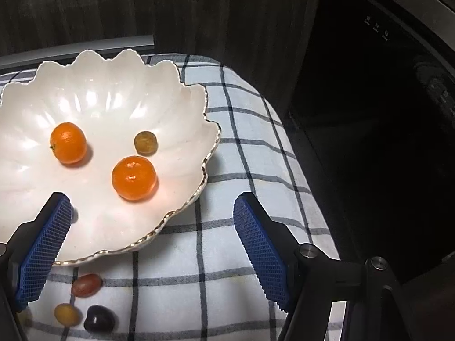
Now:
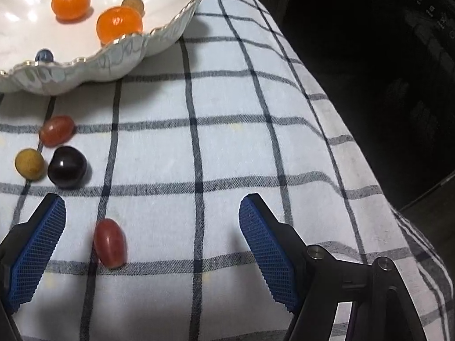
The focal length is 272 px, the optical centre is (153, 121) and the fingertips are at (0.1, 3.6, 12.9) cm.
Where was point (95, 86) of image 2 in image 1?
[115, 255]
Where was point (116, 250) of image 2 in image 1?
out of view
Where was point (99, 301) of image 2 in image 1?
out of view
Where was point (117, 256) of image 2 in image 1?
out of view
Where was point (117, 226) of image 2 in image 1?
out of view
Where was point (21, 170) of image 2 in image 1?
[60, 320]
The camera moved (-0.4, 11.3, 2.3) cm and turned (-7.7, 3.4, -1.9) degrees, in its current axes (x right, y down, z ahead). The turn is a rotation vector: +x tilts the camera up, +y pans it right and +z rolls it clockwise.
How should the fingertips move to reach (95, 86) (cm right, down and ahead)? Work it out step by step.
Match in image 1: (115, 255)
Lens distortion: too large to triangulate
Depth by eye ≈ 23.9 cm
Right of the camera ≈ -5.2 cm
Down from the camera ≈ -3.2 cm
Offset = (right, down, depth) − fingertips = (-5.2, -3.2, 23.9) − (0.1, 3.6, 12.9) = (-5.3, -6.8, 11.0) cm
Between the fingers? no
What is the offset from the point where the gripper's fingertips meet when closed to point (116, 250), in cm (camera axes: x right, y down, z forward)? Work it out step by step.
Match in image 1: out of view, so can't triangulate
Depth by eye ≈ 14.2 cm
Right of the camera ≈ -2.1 cm
Down from the camera ≈ 7.4 cm
Offset = (right, down, depth) − fingertips = (-2.1, 7.4, 14.2) − (0.1, 3.6, 12.9) = (-2.2, 3.8, 1.3) cm
Between the fingers? no
